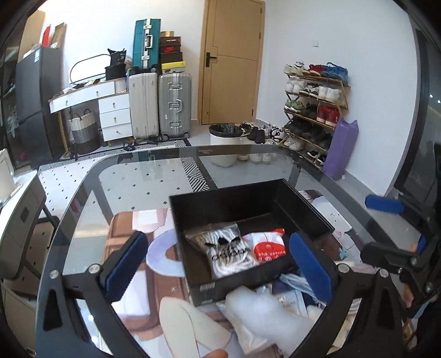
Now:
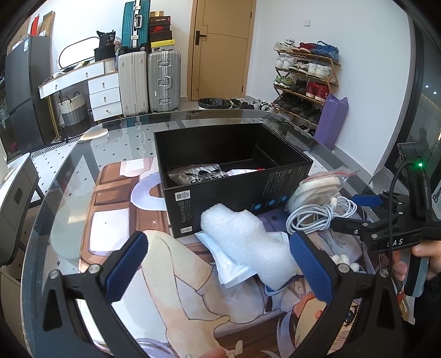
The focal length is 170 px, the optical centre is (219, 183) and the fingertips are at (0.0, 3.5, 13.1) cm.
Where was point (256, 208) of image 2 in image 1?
[275, 277]
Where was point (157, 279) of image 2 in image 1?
[179, 345]
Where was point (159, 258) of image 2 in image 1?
[181, 325]
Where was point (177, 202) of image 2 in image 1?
[201, 290]
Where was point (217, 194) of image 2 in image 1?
[240, 281]
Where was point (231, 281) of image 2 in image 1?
[251, 351]
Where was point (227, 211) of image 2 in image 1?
[249, 292]
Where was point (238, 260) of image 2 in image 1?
[258, 333]
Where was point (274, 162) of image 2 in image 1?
[295, 223]
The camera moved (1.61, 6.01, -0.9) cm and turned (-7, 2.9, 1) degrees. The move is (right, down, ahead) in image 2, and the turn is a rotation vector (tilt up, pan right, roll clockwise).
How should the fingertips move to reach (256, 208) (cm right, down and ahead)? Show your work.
Match in image 1: (275, 277)
Lens distortion: too large to triangulate
Estimated depth ≈ 19.8 cm
Right of the camera = (x - centre x) × depth / focal length = (256 - 219) × 19.8 / 170 = 4.3 cm
Down from the camera = (y - centre y) × depth / focal length = (208 - 183) × 19.8 / 170 = 2.9 cm
From the fingertips = (right, down, depth) - fingertips = (4.3, 2.9, 19.8) - (0.0, 3.5, 13.1) = (4.3, -0.6, 6.7) cm
Between the fingers? no
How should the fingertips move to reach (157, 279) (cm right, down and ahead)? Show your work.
Match in image 1: (179, 345)
Lens distortion: too large to triangulate
Estimated depth ≈ 13.8 cm
Right of the camera ≈ -6.1 cm
Down from the camera ≈ 9.5 cm
From the fingertips = (right, down, depth) - fingertips = (-6.1, 9.5, 13.8) - (0.0, 3.5, 13.1) = (-6.1, 6.0, 0.7) cm
Between the fingers? no
